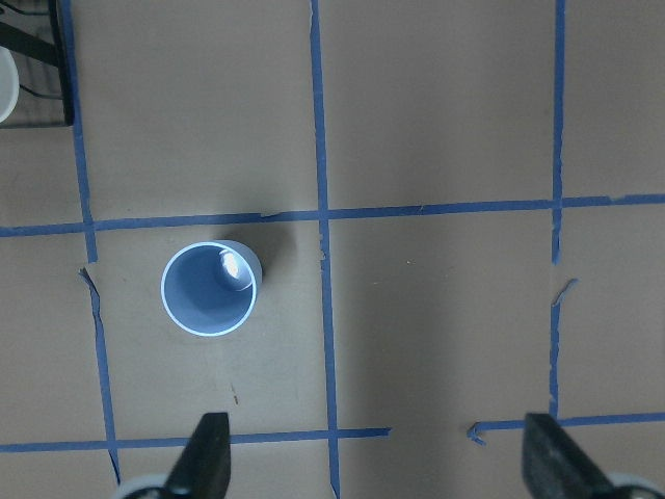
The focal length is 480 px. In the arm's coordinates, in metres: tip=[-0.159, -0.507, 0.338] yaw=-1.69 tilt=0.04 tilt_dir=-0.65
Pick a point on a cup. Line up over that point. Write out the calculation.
Cup: pixel (211, 280)
Spot straight below the gripper: (343, 279)
Error right in the image ≈ -0.136 m
Error up in the image ≈ 0.005 m
Image right, in the arm's axes = (cos(yaw), sin(yaw)) = (cos(-1.69), sin(-1.69)) = (-0.119, -0.993)
Image up, in the arm's axes = (-sin(yaw), cos(yaw)) = (0.993, -0.119)
Move = error right × image right + error up × image up = -0.136 × (-0.119, -0.993) + 0.005 × (0.993, -0.119) = (0.021, 0.134) m
New position = tip + move = (-0.159, -0.507) + (0.021, 0.134) = (-0.138, -0.373) m
Distance to move = √(0.021² + 0.134²) = 0.136 m
Lined up to begin with (within 0.02 m)? 0.136 ≥ 0.02, so no
